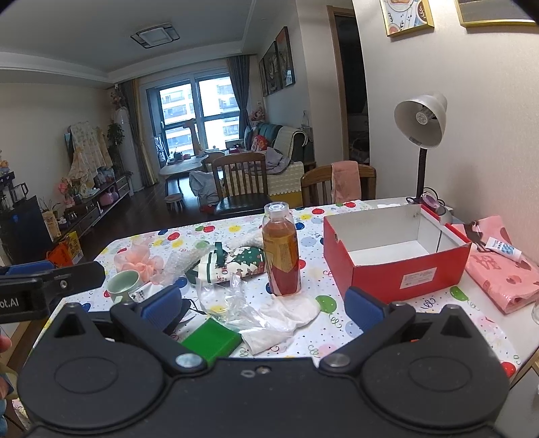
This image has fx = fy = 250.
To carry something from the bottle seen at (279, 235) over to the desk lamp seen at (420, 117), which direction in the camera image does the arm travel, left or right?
right
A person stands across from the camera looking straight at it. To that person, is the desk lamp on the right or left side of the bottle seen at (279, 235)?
left
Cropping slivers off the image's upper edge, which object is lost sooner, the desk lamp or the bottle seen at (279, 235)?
the desk lamp
